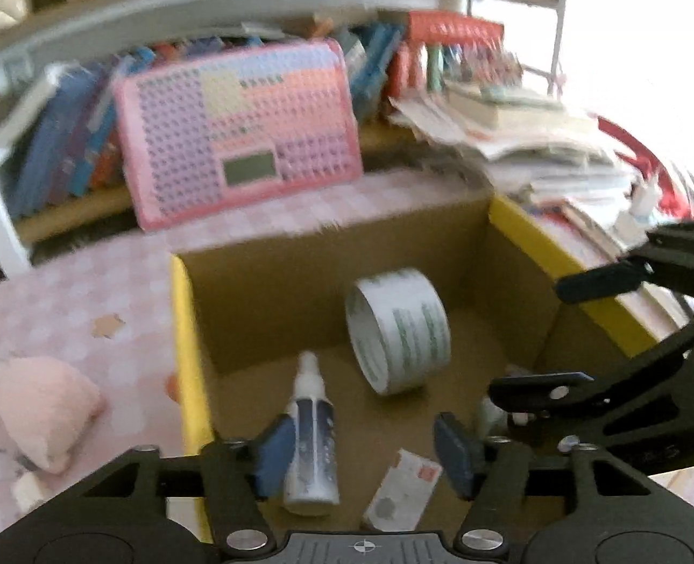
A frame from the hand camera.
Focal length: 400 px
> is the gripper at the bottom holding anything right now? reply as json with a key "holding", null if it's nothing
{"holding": null}
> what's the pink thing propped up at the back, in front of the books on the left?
a pink learning board with a small screen
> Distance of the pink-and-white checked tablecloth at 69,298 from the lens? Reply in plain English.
The camera is separated from the pink-and-white checked tablecloth at 69,298 by 388 mm.
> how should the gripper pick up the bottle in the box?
close gently around the middle of its body and lift it straight up, keeping clear of the narrow tip.
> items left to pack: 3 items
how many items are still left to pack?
there are 3 items left to pack.
